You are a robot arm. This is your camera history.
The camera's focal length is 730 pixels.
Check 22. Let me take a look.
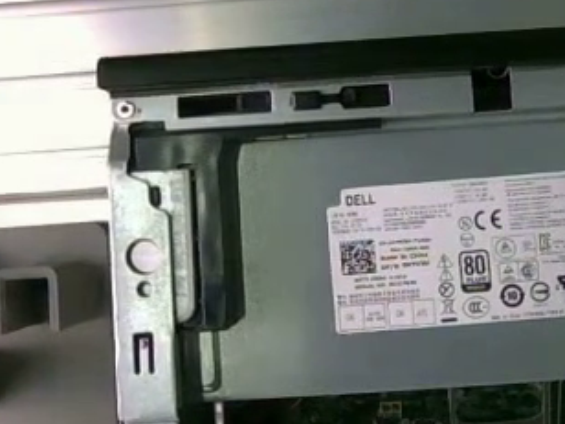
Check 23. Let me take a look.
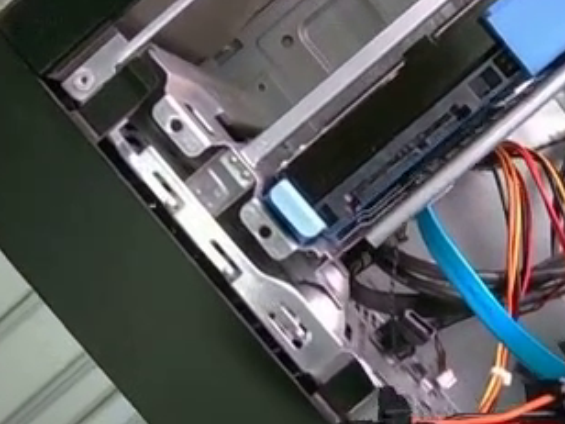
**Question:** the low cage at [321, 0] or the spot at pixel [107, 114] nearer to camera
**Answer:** spot at pixel [107, 114]

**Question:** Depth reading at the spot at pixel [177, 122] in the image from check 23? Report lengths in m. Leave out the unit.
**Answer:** 0.192

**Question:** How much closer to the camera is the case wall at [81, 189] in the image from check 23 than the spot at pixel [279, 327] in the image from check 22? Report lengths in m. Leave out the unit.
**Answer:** 0.036

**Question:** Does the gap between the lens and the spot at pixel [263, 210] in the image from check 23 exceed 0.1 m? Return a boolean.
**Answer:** True

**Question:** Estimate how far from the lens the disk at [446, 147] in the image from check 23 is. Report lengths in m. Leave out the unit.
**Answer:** 0.196

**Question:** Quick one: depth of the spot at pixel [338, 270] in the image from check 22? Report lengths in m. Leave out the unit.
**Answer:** 0.215

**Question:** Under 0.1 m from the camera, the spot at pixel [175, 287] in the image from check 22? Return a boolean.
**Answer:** False

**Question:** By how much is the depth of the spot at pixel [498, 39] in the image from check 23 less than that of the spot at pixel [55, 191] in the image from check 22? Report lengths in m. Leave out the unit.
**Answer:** 0.210

